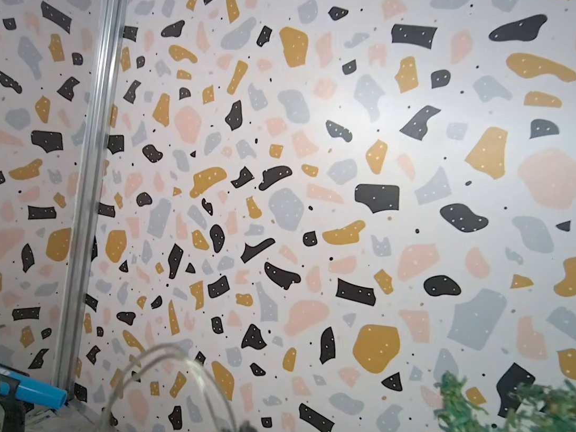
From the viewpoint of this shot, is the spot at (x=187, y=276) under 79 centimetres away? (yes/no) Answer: yes
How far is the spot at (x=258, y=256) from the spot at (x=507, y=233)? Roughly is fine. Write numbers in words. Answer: thirty-two centimetres
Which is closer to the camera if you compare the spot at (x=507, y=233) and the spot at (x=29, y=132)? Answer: the spot at (x=507, y=233)
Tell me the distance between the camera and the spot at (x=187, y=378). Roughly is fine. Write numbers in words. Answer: fifty-nine centimetres
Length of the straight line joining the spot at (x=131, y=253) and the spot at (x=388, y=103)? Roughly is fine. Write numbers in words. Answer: fifty centimetres
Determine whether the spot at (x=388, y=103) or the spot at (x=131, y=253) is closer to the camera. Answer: the spot at (x=388, y=103)
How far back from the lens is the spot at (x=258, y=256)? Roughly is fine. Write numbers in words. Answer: fifty-five centimetres
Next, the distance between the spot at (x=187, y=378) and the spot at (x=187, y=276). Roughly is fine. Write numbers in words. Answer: seventeen centimetres
